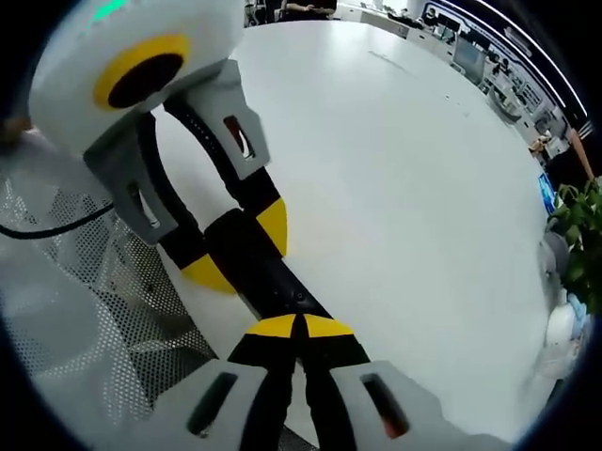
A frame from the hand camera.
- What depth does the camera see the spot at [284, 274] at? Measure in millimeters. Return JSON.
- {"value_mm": 136}
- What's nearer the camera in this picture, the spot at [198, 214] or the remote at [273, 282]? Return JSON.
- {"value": "remote at [273, 282]"}
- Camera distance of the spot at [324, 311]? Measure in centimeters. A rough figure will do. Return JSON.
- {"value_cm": 13}
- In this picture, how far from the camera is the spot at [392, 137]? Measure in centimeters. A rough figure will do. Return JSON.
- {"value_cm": 21}
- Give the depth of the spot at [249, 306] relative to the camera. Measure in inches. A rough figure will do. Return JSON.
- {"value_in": 5}
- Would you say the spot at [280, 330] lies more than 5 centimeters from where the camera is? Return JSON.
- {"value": true}
